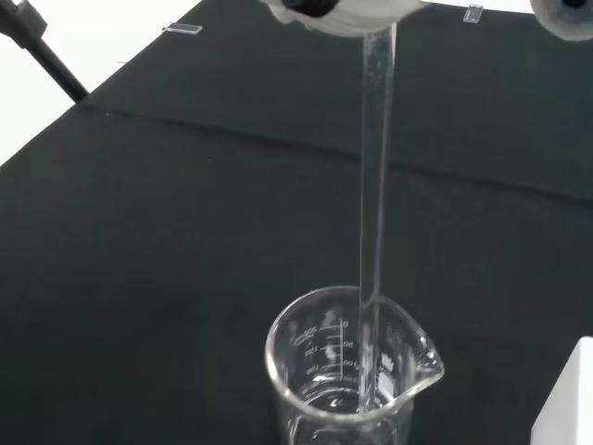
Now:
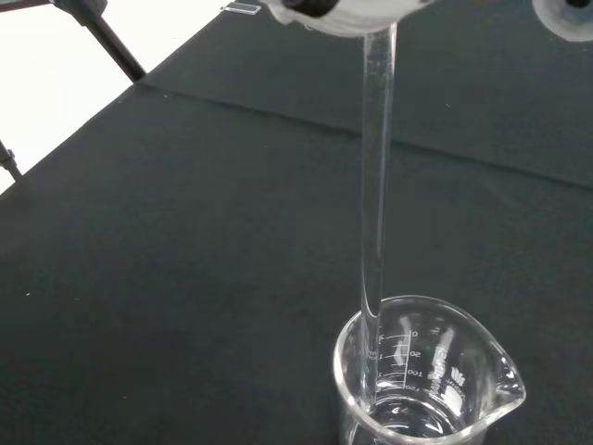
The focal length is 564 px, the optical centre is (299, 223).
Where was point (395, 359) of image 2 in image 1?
[329, 350]
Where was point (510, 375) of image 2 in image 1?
[431, 355]
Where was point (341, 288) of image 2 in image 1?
[283, 291]
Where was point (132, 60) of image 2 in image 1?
[73, 81]
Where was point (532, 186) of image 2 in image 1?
[460, 188]
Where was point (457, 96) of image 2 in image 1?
[390, 108]
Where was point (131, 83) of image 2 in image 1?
[72, 103]
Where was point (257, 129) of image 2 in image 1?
[200, 144]
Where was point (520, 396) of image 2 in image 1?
[438, 372]
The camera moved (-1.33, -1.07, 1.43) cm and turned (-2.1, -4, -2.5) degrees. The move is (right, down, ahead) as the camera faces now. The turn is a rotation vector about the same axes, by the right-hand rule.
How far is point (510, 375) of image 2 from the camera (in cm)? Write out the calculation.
Match in image 1: (431, 355)
Lens distortion: small
With the camera's turn undone = (431, 355) rotated by (2.1, 4, 2.5) degrees = (466, 342)
Parallax in x = 466 - 510 = -44 px
Pixels from centre = 466 - 299 = 167 px
Depth = (focal length * move right - pixels from centre * move ahead) / parallax = (564 * (-1.33) - 167 * 1.43) / (-44) = (-750.12 - 238.81) / (-44) = -988.93 / (-44) = 22.5 cm
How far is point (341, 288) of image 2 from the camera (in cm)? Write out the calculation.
Match in image 1: (283, 291)
Lens distortion: small
With the camera's turn undone = (283, 291) rotated by (2.1, 4, 2.5) degrees = (320, 270)
Parallax in x = 320 - 341 = -21 px
Pixels from centre = 320 - 299 = 21 px
Depth = (focal length * move right - pixels from centre * move ahead) / parallax = (564 * (-1.33) - 21 * 1.43) / (-21) = (-750.12 - 30.03) / (-21) = -780.15 / (-21) = 37.1 cm
